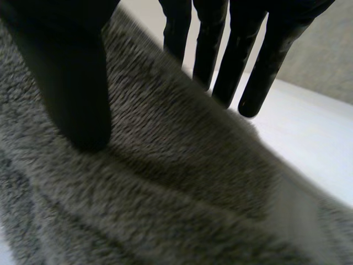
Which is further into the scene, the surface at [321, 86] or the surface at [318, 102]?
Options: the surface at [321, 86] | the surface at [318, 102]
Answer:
the surface at [321, 86]
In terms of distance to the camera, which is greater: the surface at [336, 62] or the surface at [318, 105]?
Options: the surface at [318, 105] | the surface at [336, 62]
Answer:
the surface at [336, 62]
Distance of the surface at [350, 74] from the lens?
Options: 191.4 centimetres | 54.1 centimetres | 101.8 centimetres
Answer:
54.1 centimetres
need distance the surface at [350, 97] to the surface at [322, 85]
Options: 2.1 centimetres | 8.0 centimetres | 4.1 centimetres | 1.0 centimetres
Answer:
8.0 centimetres
